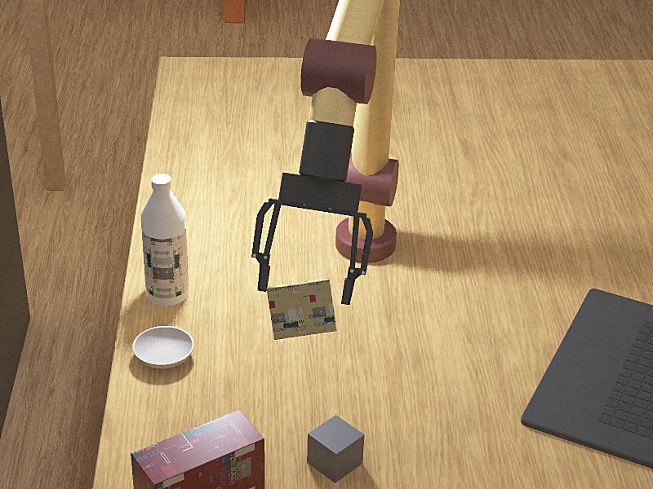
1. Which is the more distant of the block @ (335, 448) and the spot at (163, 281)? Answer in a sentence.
The spot at (163, 281) is more distant.
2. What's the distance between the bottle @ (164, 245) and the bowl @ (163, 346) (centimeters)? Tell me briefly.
About 16 centimeters, straight-line.
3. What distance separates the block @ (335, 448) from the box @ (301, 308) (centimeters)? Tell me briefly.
Around 19 centimeters.
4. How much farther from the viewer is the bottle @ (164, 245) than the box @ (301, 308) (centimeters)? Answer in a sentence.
It's 27 centimeters deeper.
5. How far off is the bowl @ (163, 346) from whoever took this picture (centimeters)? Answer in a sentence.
The camera is 195 centimeters from the bowl @ (163, 346).
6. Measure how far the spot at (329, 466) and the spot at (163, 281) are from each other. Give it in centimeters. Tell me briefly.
Close to 46 centimeters.
